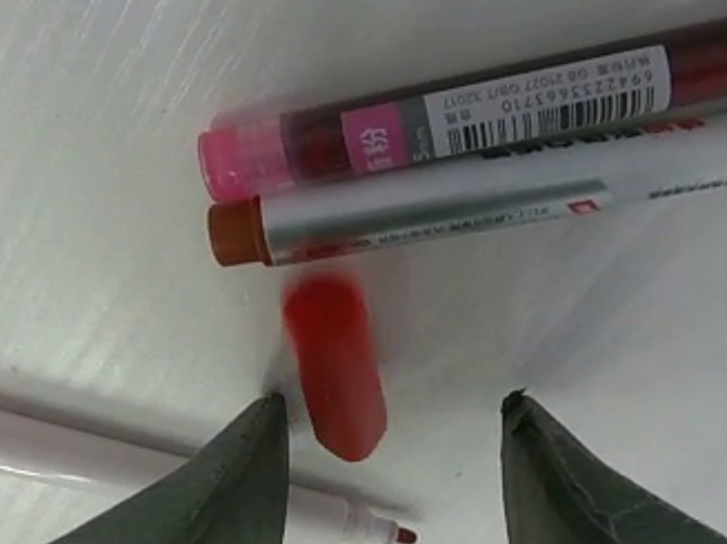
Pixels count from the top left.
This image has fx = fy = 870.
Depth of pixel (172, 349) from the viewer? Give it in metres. 0.139 m
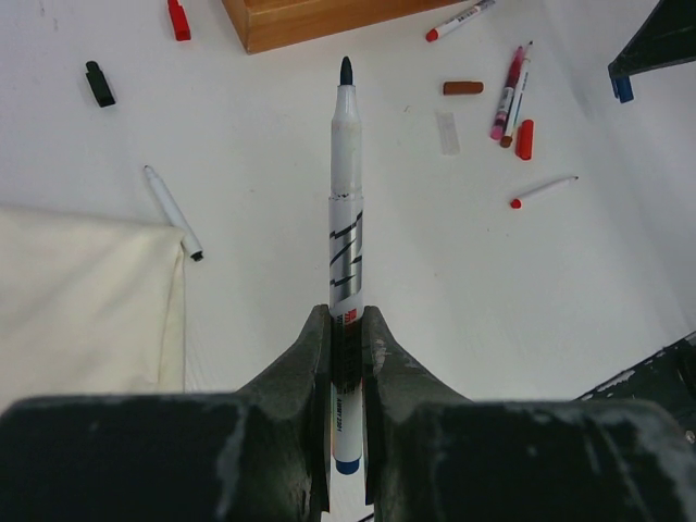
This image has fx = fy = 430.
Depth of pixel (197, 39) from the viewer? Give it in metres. 0.360 m
